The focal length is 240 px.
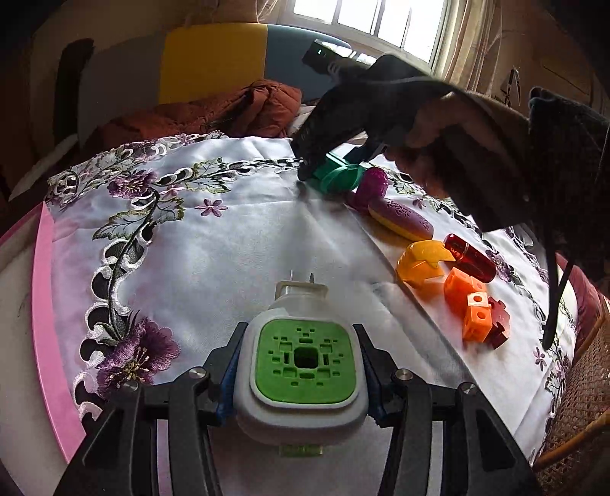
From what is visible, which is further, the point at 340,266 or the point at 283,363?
the point at 340,266

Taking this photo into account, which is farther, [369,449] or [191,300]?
[191,300]

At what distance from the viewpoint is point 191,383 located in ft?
0.215

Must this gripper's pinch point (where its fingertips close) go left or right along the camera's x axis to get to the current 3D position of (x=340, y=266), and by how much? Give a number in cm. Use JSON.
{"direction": "right", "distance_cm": 3.1}

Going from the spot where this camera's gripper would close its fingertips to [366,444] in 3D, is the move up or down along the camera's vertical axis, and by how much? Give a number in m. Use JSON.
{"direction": "down", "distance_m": 0.055}

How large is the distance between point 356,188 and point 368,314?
167mm

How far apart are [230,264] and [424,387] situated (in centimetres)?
13.5

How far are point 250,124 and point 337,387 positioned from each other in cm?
60.6

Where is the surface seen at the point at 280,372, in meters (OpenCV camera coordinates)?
(-0.007, 0.038, 0.077)

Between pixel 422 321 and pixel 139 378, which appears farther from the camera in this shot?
pixel 422 321

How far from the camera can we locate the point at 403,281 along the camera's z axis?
0.176 m

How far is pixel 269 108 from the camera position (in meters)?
0.508

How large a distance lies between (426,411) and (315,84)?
101.4 centimetres

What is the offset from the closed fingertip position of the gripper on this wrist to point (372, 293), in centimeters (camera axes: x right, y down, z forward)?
(5.2, -1.5, 3.1)

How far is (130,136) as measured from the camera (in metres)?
0.398

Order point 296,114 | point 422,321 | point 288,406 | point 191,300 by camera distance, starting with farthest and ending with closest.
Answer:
1. point 296,114
2. point 422,321
3. point 191,300
4. point 288,406

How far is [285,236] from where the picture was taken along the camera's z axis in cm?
18.6

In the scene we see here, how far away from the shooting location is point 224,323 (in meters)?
0.124

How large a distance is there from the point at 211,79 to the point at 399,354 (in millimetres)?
919

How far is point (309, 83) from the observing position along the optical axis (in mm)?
711

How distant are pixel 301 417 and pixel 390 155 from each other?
17.6 centimetres

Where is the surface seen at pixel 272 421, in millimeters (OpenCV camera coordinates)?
(-9, 49, 63)

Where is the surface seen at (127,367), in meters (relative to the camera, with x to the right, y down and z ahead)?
(-0.095, 0.055, 0.094)

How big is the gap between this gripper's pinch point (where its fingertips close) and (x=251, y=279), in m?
0.045

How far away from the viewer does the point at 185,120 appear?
481 mm

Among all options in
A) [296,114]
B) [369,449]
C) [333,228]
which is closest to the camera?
[369,449]

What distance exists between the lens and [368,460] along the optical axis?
8.3 cm
